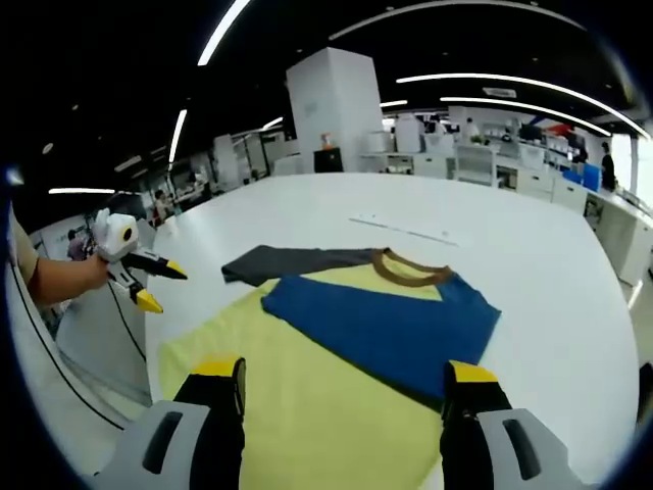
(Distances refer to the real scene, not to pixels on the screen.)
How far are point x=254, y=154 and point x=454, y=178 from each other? approximately 14.9 feet
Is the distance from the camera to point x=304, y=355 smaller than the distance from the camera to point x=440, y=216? yes
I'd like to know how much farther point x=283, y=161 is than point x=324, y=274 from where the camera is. approximately 5.6 feet
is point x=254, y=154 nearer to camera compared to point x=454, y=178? no
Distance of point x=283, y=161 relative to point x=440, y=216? approximately 6.5 feet
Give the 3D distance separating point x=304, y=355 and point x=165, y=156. approximately 19.5 feet
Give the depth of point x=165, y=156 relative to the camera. approximately 11.8 feet
